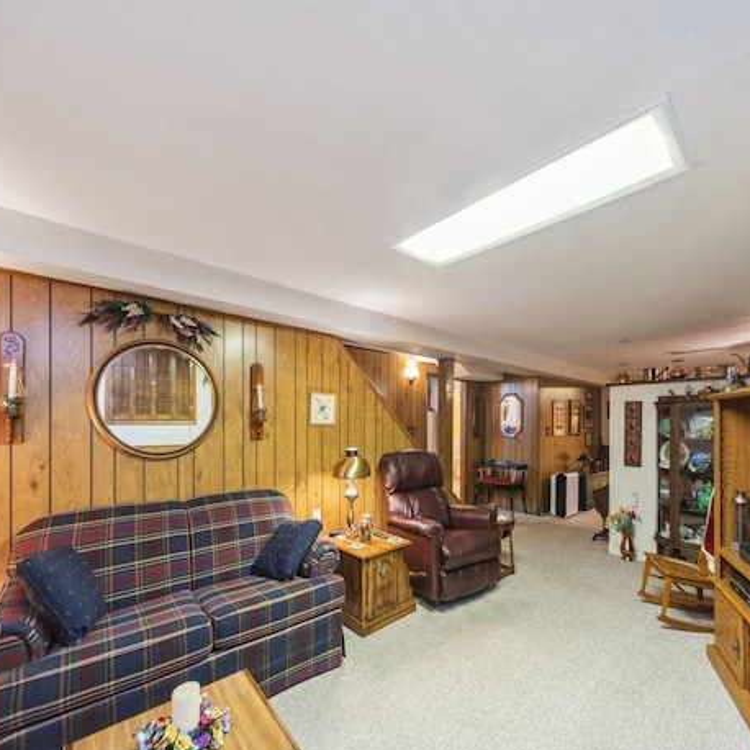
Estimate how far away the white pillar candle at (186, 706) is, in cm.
136.7
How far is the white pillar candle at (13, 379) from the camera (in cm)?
217.6
